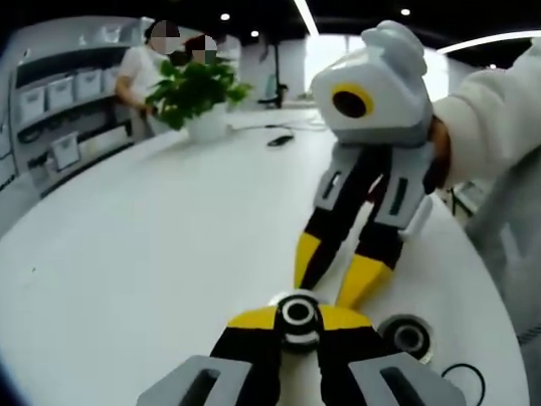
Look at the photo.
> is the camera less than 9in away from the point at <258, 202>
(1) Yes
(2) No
2
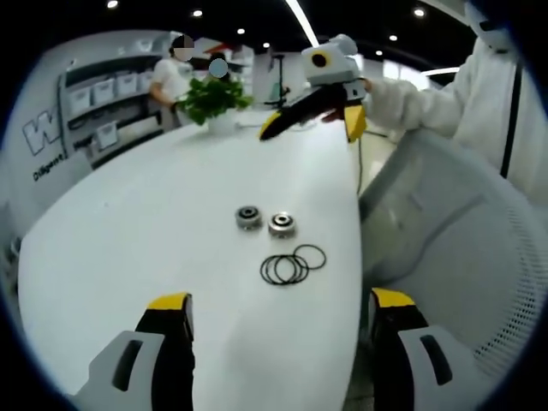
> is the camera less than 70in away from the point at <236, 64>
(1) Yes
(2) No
2
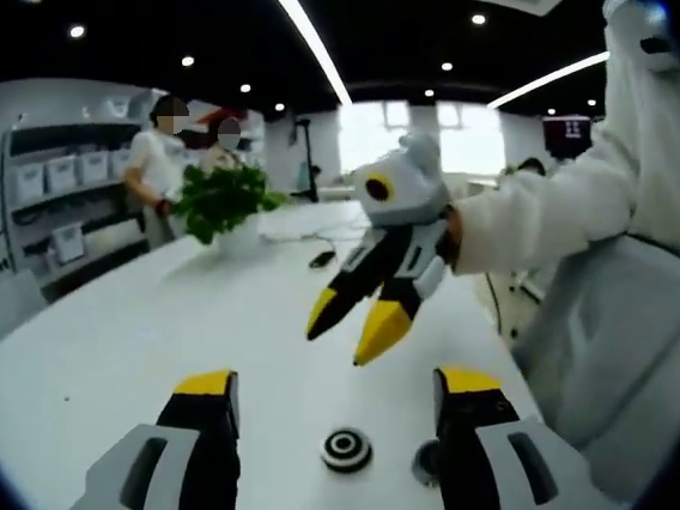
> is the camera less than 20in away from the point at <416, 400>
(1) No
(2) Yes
2
